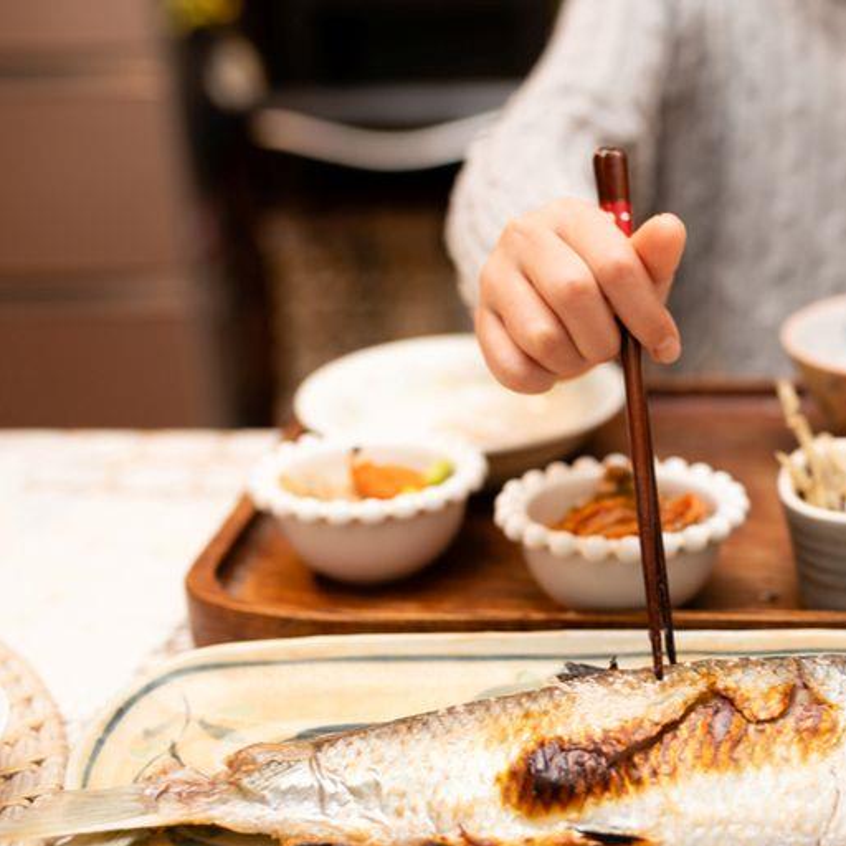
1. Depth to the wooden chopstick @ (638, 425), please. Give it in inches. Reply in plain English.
The distance between the lens and the wooden chopstick @ (638, 425) is 22 inches.
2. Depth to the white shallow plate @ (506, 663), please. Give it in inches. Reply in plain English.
The distance between the lens and the white shallow plate @ (506, 663) is 24 inches.
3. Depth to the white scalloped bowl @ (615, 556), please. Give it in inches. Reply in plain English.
The distance between the lens and the white scalloped bowl @ (615, 556) is 25 inches.
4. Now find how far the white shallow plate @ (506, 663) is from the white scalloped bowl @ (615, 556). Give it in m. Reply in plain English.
The white shallow plate @ (506, 663) lies at a distance from the white scalloped bowl @ (615, 556) of about 0.05 meters.
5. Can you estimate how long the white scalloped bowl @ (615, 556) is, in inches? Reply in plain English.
The longest side of the white scalloped bowl @ (615, 556) is approximately 3 inches.
